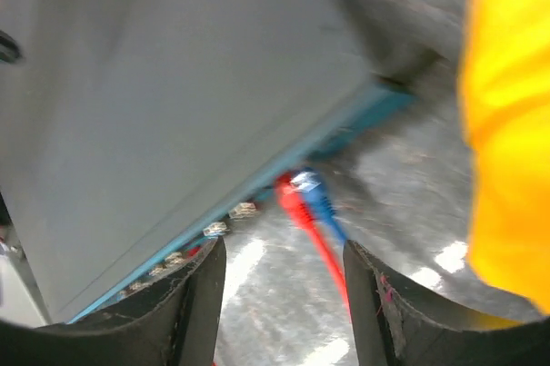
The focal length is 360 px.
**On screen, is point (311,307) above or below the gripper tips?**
below

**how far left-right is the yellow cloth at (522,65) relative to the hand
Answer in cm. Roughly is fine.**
7 right

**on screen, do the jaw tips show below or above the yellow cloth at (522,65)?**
below

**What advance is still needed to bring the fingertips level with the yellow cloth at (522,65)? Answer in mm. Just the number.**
22

